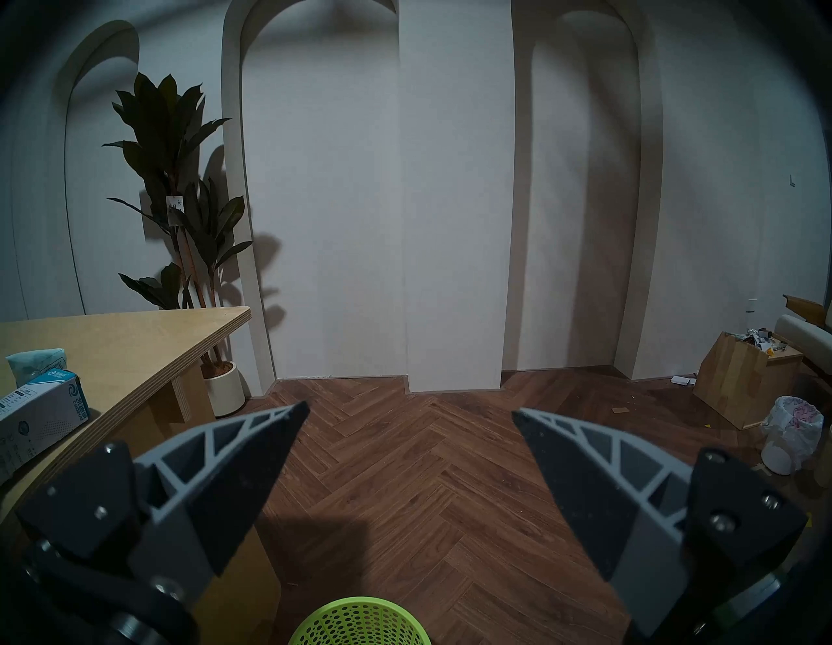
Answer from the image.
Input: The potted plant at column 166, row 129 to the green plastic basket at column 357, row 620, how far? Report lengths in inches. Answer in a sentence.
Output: The 3D distance between the potted plant at column 166, row 129 and the green plastic basket at column 357, row 620 comes to 65.6 inches.
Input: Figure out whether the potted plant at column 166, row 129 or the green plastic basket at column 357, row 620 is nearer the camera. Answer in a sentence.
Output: Of the green plastic basket at column 357, row 620 and the potted plant at column 166, row 129, the lower depth value goes to the green plastic basket.
